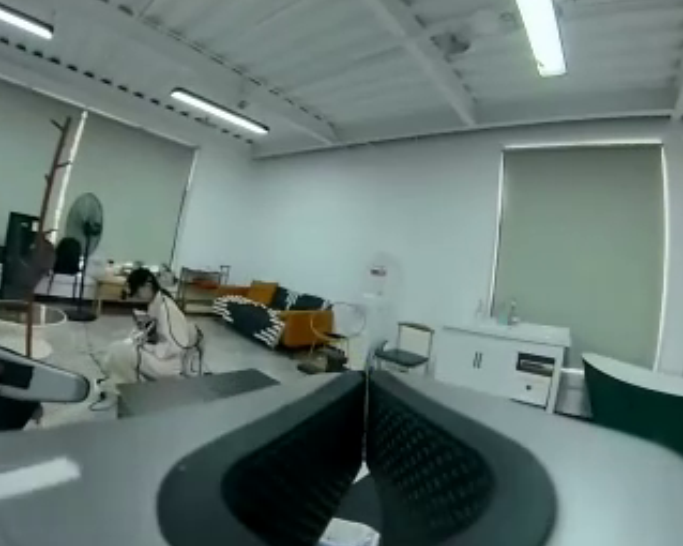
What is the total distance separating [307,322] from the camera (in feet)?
11.803

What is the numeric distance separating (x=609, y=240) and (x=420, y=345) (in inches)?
74.17

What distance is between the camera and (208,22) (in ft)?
6.438

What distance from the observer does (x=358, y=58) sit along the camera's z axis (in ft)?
7.447

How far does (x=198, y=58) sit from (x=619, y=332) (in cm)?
437.4

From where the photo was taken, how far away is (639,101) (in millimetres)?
1784

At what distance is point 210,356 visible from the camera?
3.108 meters

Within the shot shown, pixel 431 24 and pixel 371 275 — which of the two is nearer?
pixel 431 24

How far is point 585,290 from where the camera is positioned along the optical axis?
2360mm

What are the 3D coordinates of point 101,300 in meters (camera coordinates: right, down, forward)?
(-3.041, 0.450, 3.702)

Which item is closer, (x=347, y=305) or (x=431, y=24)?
(x=431, y=24)

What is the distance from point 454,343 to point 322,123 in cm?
284.5

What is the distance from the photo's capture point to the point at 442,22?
5.523 ft

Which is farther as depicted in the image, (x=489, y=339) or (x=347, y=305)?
(x=347, y=305)

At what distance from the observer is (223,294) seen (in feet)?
14.554

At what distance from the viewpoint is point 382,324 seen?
10.911 feet

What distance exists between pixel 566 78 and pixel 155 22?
342.1 cm

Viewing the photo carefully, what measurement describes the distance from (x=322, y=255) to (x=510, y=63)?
2.946m

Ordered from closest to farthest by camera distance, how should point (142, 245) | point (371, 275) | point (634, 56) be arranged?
point (634, 56) → point (371, 275) → point (142, 245)

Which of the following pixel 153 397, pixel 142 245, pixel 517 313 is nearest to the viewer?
pixel 153 397

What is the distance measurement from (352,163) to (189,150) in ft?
8.037

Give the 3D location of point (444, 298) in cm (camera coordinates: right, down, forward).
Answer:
(99.7, 26.8, 309.1)

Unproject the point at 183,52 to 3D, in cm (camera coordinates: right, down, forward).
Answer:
(-144.0, -186.5, 228.5)
